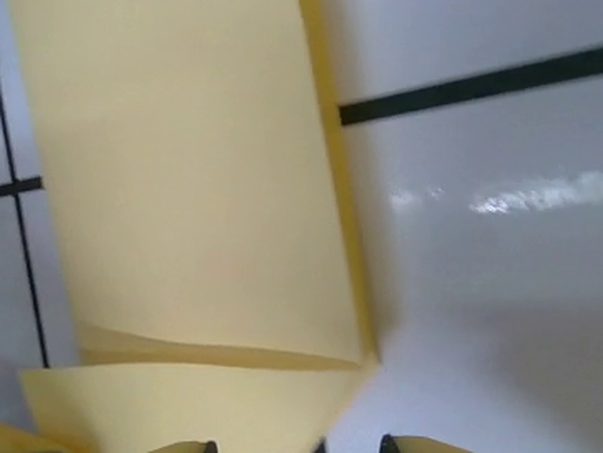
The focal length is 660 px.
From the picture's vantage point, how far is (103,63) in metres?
0.153

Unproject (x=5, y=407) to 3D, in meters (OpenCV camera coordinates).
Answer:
(-0.097, 0.059, 0.211)

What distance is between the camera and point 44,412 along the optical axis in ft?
0.599

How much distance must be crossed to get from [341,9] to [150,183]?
0.061 meters

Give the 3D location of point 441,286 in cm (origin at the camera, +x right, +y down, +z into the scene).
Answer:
(2.3, 1.0, 10.9)

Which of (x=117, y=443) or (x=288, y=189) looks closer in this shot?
(x=288, y=189)

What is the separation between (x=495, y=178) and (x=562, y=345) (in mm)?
27

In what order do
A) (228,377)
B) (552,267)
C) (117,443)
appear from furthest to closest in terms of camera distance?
(117,443) > (228,377) > (552,267)

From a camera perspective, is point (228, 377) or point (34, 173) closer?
point (228, 377)

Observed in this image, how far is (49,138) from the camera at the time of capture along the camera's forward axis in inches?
6.78

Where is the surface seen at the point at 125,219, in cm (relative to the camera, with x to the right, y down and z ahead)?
(-4.2, -0.2, 15.7)

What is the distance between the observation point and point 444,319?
0.109m

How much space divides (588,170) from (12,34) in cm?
15.3

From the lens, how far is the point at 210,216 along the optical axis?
0.139 meters

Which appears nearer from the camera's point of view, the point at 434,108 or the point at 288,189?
the point at 434,108

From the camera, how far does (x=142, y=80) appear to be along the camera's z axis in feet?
0.477

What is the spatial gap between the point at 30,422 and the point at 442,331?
0.149 meters

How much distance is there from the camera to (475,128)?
0.332ft

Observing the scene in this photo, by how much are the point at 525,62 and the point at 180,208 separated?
7.9 centimetres

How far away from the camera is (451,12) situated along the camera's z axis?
0.101 meters

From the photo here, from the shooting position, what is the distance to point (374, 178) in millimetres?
113

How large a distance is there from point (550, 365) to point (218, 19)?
0.087 meters

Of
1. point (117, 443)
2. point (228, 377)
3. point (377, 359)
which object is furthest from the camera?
point (117, 443)
